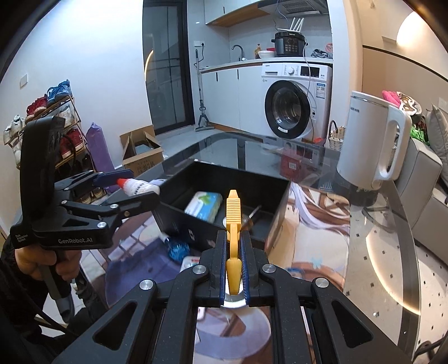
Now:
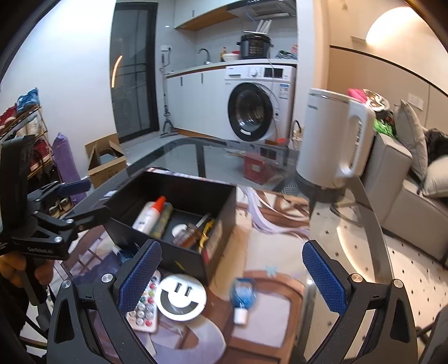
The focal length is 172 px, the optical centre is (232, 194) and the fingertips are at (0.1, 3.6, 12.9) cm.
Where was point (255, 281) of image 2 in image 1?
[304, 271]
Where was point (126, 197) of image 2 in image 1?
[178, 185]
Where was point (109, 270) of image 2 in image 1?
[156, 257]
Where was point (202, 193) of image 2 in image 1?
[254, 186]
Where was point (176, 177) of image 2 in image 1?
[227, 168]
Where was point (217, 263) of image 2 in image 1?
[268, 254]
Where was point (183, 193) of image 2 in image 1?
[234, 185]
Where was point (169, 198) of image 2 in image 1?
[219, 188]
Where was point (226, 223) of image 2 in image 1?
[280, 216]
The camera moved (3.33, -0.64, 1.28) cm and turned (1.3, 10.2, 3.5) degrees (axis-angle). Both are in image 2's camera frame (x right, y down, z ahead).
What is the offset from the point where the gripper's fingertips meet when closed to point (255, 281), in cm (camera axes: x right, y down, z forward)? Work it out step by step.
In image 1: (304, 271)
Lens distortion: too large to triangulate
Estimated depth: about 19.5 cm
Right of the camera: about 2.9 cm
Down from the camera: about 11.0 cm
Offset = (right, down, depth) - fingertips = (2.9, 11.0, 19.5) - (0.1, 3.6, 12.9) = (2.8, 7.4, 6.6) cm
Between the fingers? no
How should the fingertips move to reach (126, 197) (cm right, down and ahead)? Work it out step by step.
In image 1: (178, 185)
Lens distortion: too large to triangulate
Estimated depth: about 24.3 cm
Right of the camera: about -17.4 cm
Down from the camera: about 0.6 cm
Offset = (right, down, depth) - fingertips = (-17.4, 0.6, 24.3) - (0.1, 3.6, 12.9) = (-17.5, -3.0, 11.4) cm
Between the fingers? no
